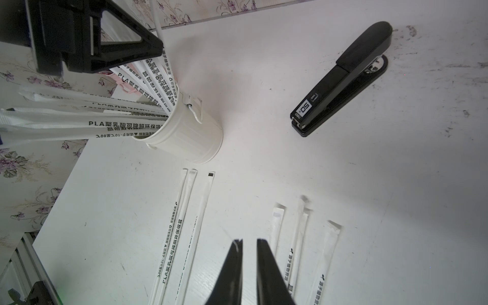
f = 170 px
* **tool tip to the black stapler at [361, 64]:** 0.231m
